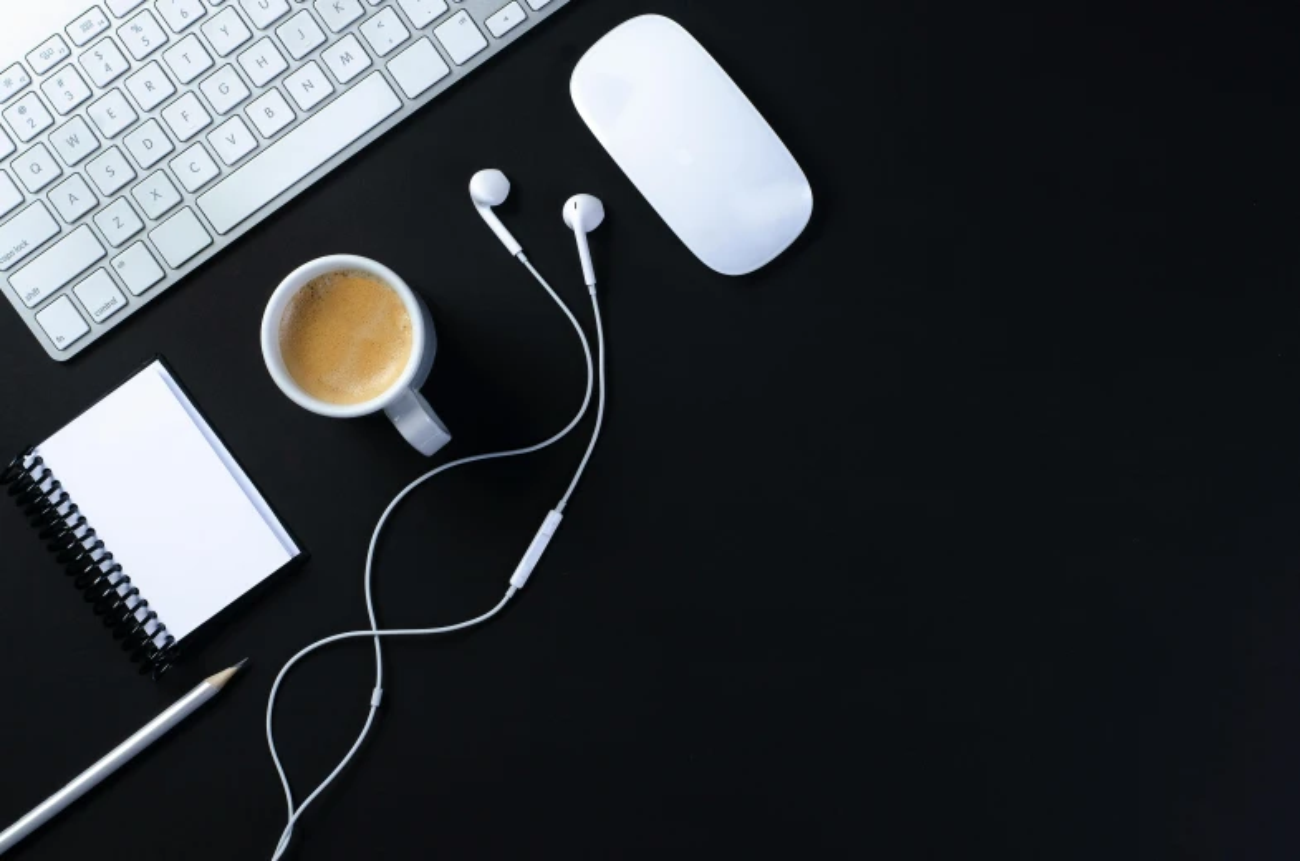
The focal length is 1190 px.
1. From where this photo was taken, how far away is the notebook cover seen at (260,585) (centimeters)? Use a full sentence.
The distance from the camera to the notebook cover seen at (260,585) is 48.1 cm.
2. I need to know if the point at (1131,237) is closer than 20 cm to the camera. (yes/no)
no
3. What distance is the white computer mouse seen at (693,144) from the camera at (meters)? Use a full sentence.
The distance from the camera to the white computer mouse seen at (693,144) is 0.465 m.
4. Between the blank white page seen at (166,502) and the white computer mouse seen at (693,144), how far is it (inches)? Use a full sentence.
From the white computer mouse seen at (693,144) to the blank white page seen at (166,502) it is 10.0 in.
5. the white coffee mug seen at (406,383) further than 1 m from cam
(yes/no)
no
